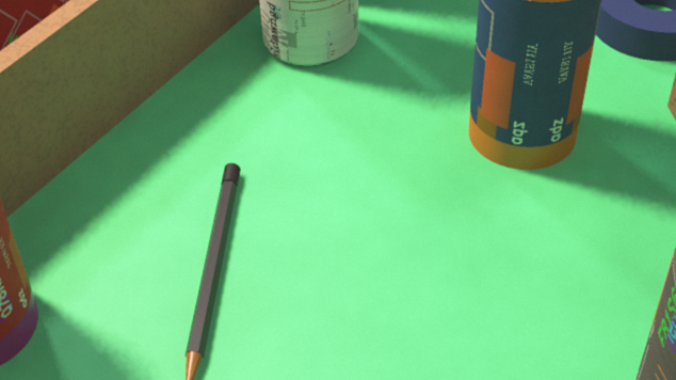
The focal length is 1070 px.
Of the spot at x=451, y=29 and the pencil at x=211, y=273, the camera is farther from the spot at x=451, y=29.
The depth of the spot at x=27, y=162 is 50.6 cm.
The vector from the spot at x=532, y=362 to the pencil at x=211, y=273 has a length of 14.2 cm.
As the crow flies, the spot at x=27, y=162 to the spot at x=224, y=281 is 11.5 cm.
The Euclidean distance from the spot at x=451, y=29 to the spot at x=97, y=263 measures 24.2 cm.
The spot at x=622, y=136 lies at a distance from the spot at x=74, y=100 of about 27.0 cm.
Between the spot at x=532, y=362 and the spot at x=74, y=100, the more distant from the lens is the spot at x=74, y=100.
